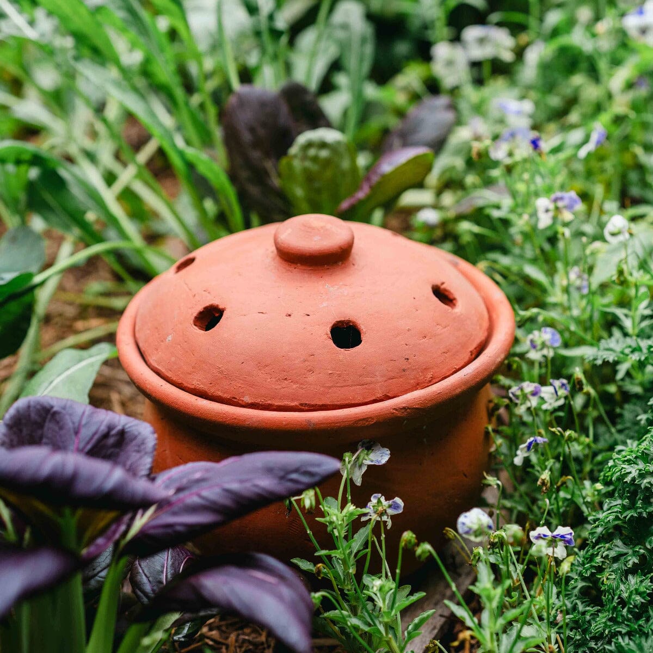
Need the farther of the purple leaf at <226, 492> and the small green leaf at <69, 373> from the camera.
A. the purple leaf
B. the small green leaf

B. the small green leaf

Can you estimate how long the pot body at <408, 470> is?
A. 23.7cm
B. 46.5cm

A. 23.7cm

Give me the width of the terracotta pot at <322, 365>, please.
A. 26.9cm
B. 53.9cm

A. 26.9cm

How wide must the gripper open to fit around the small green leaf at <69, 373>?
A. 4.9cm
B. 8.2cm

A. 4.9cm

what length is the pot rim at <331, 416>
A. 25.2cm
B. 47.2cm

A. 25.2cm

